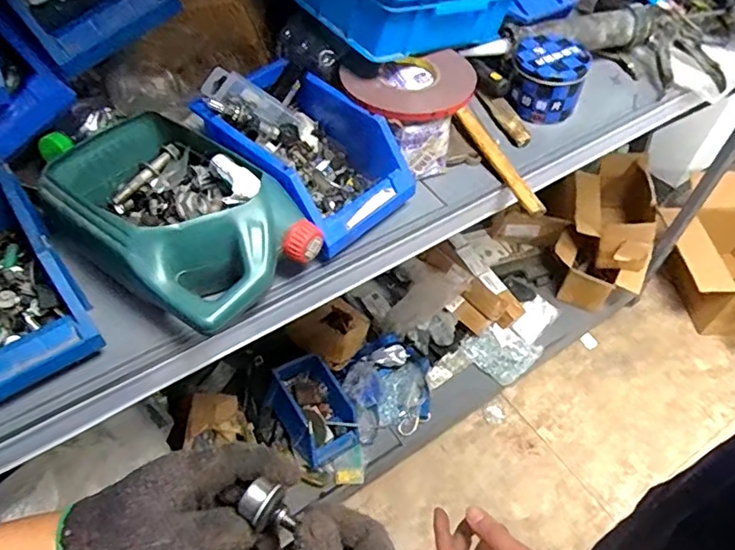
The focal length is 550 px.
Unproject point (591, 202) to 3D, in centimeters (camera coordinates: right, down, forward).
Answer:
(64.0, -20.8, 158.2)

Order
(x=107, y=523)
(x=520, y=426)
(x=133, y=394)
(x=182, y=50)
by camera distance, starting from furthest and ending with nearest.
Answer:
1. (x=520, y=426)
2. (x=182, y=50)
3. (x=133, y=394)
4. (x=107, y=523)

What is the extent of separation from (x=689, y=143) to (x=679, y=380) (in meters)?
0.785

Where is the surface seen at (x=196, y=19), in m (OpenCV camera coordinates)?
(-0.204, -0.306, 0.662)

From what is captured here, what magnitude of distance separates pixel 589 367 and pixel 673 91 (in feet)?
3.340

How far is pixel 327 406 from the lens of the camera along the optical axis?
140.6 centimetres

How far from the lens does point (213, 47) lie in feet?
2.393

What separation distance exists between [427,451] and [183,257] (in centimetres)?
116.4

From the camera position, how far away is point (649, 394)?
1643 mm

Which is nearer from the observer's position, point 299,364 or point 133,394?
point 133,394

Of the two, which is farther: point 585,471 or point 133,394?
point 585,471

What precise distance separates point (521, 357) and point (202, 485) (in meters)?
1.306

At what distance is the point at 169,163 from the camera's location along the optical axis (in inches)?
27.16

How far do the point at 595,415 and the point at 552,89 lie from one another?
1090 mm

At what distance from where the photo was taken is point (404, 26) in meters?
0.666

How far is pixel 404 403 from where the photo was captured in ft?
4.785

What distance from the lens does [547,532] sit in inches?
54.50

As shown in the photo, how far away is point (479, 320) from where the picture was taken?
61.09 inches

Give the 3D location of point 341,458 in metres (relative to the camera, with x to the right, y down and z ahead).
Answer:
(-0.066, 0.459, 1.385)

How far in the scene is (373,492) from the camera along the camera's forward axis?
154.9 centimetres

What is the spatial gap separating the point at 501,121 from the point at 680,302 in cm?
132.1

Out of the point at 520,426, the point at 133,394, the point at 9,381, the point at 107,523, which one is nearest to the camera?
the point at 107,523

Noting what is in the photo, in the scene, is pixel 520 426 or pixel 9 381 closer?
pixel 9 381
